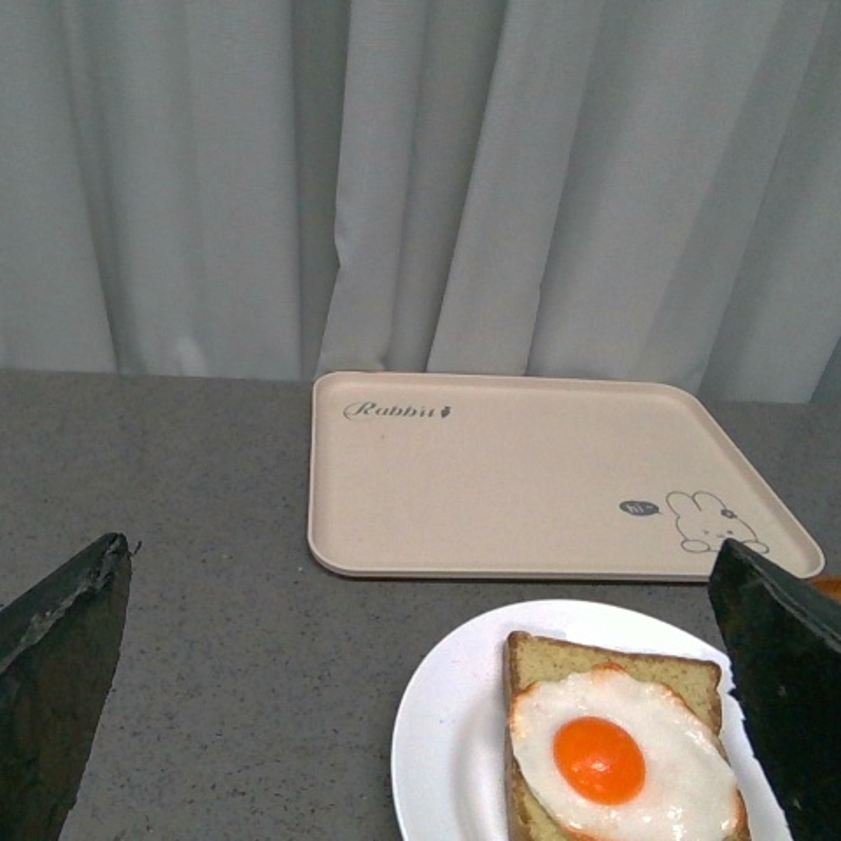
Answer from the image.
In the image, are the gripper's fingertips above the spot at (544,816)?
Yes
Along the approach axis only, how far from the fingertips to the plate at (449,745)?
Roughly 14.7 centimetres
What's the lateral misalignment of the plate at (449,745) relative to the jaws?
Right 4.0 centimetres
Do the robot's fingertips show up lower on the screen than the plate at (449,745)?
No
